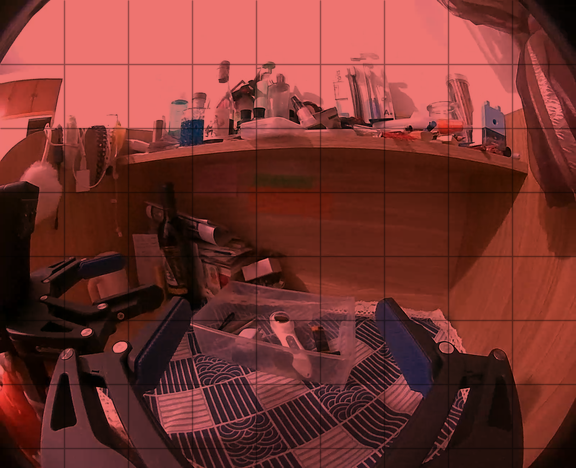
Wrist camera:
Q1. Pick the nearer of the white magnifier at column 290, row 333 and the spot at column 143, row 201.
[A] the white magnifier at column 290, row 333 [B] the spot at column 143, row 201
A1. A

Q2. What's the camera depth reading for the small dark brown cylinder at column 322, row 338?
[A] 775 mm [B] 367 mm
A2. B

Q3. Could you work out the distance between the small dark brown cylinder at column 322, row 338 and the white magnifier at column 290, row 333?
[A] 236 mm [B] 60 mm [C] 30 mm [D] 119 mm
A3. B

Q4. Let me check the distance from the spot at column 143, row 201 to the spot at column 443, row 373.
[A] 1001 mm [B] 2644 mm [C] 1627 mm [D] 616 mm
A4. D

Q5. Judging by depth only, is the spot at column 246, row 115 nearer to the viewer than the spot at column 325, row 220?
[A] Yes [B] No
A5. A

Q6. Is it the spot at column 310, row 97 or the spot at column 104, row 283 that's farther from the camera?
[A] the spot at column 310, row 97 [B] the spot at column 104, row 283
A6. A

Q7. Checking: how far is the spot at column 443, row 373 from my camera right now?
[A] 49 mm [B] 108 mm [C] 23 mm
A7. A

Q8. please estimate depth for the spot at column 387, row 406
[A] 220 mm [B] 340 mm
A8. A

